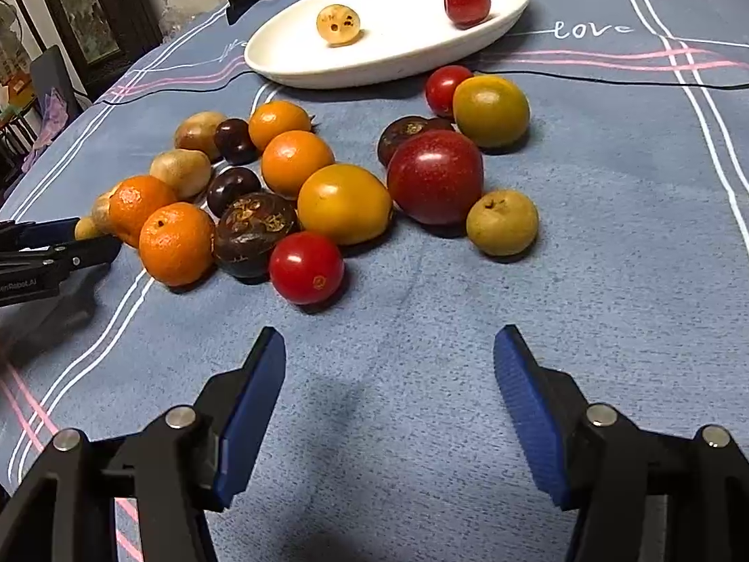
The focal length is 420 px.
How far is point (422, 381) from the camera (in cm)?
13.7
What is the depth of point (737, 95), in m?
0.18
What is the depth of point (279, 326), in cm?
16.7
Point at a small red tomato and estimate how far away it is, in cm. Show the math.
Pixel: (305, 261)
Edges: (269, 273), (343, 262)
Apparent size = sqrt((343 - 269)**2 + (273 - 262)**2) = 75 px
Actual size ~ 3.0 cm
Depth = focal length * actual size / apparent size = 420 * 3.0 / 75 = 16.8 cm
